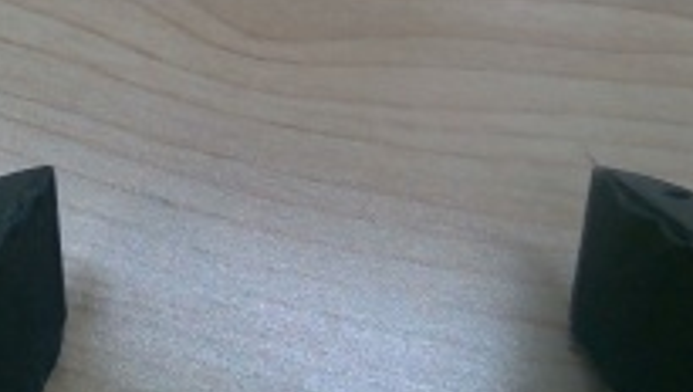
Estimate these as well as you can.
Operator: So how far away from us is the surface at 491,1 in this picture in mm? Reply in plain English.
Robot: That's 136 millimeters.
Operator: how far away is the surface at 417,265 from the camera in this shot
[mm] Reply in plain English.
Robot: 111 millimeters, roughly.
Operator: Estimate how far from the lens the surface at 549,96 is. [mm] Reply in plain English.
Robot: Approximately 128 millimeters.
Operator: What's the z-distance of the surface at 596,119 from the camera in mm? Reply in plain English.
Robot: Close to 127 millimeters.
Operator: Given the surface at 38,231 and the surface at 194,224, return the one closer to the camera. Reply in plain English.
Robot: That's the surface at 38,231.
